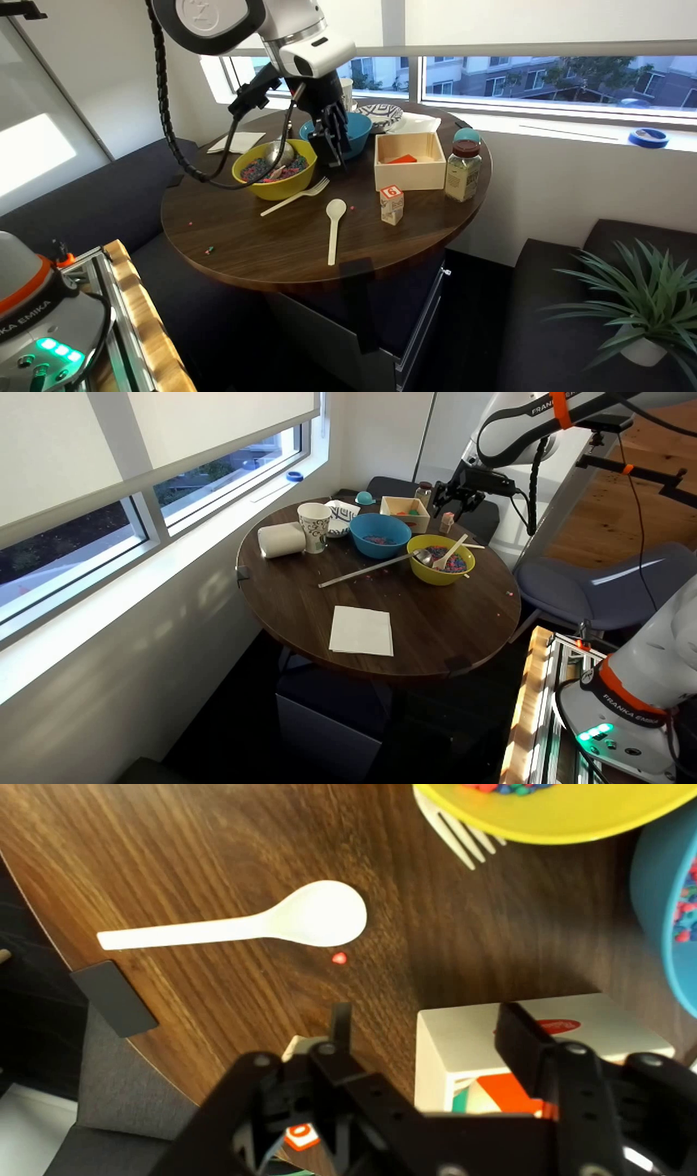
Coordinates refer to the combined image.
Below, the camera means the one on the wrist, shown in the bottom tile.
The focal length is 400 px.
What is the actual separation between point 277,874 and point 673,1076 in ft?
0.606

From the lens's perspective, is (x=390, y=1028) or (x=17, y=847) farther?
(x=390, y=1028)

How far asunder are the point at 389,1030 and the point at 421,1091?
0.166 ft

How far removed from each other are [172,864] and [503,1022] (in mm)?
177

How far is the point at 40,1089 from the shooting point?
1446 mm

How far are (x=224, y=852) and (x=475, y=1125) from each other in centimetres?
17.8

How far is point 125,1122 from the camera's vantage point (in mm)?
1167

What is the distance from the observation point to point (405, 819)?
208 mm

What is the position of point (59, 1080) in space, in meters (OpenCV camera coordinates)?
(-1.049, 0.356, 1.437)

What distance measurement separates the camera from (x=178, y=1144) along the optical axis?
0.084m

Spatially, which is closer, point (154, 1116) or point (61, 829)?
point (61, 829)

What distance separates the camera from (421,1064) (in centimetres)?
27.3

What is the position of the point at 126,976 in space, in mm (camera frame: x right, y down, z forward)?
(-131, -3, 234)

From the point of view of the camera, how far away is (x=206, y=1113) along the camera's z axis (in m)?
0.093

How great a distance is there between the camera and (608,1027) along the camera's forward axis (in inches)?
9.51

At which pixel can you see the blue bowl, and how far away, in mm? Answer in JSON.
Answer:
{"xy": [656, 887], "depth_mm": 189}

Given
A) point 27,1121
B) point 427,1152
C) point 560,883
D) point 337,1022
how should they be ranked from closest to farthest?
1. point 427,1152
2. point 337,1022
3. point 560,883
4. point 27,1121

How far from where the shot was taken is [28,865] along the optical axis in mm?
200
